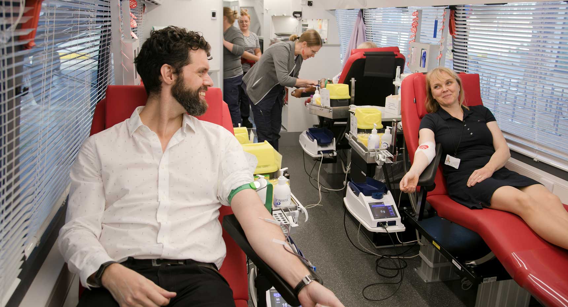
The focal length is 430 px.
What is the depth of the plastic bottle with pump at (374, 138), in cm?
267.8
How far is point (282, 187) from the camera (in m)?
1.802
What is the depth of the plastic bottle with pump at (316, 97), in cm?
381.1
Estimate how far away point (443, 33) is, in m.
3.248
